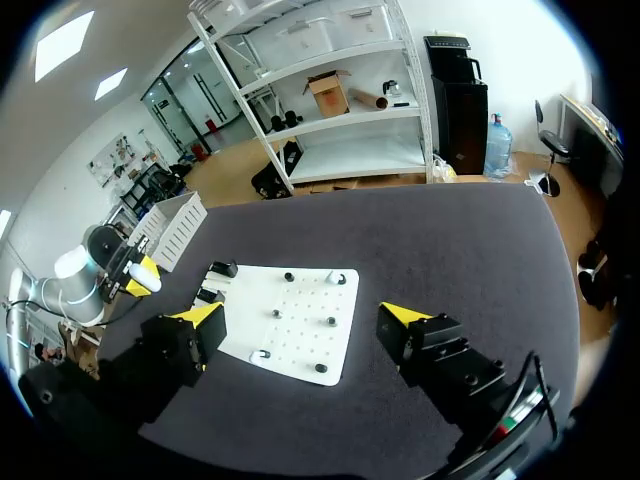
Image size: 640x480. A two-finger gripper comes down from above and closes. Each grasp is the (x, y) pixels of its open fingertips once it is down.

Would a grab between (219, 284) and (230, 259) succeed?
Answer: Yes

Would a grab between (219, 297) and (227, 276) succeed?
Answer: No

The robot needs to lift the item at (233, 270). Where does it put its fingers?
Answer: [[219, 286], [237, 257]]

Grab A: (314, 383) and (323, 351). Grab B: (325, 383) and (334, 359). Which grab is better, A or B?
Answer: A

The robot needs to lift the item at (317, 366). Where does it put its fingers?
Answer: [[317, 380], [326, 356]]

